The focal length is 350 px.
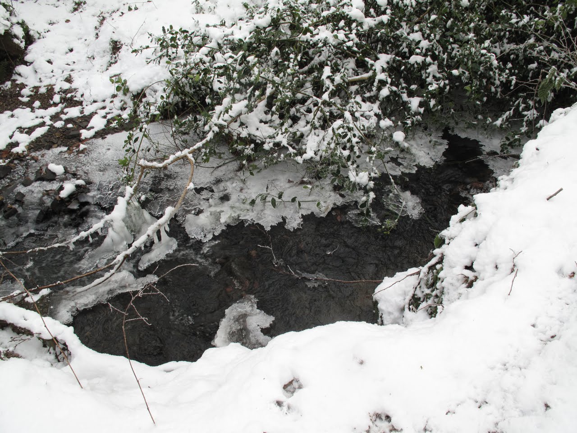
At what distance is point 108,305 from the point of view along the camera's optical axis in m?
3.27

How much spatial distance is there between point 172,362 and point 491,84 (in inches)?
180

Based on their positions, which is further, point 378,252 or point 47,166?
point 47,166

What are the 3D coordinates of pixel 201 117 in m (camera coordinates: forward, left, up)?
(4.66, 1.17, 1.33)

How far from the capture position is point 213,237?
12.8 feet

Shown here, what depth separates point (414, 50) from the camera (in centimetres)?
399

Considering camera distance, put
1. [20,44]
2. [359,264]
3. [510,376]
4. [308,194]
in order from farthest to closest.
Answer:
[20,44], [308,194], [359,264], [510,376]

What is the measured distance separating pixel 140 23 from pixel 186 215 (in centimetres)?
383

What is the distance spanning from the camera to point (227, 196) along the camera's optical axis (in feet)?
14.2

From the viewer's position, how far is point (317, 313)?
318cm

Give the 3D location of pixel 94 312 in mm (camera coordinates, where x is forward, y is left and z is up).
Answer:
(3209, 1793, -889)

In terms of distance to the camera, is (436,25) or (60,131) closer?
(436,25)

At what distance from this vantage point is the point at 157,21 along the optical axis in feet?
18.6

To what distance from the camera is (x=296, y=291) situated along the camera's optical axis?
3.38m

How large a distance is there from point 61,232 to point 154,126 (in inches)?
75.6

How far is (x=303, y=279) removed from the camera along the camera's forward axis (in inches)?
136

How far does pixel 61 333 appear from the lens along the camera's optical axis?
2.26m

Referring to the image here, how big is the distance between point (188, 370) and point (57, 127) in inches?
172

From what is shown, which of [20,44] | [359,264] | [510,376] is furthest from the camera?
[20,44]

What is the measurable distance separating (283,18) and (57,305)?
3.74 metres

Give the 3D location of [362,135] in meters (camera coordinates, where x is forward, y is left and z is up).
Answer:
(3.67, -0.78, 0.85)

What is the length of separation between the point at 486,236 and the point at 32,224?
4.55 meters
